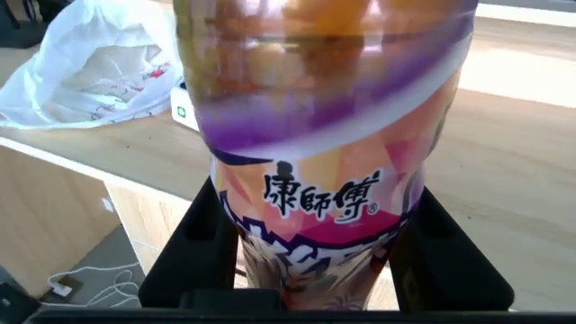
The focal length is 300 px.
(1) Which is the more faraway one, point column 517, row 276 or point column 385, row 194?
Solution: point column 517, row 276
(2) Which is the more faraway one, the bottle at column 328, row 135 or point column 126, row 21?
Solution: point column 126, row 21
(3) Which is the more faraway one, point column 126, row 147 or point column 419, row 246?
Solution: point column 126, row 147
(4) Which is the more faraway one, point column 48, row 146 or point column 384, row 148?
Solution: point column 48, row 146
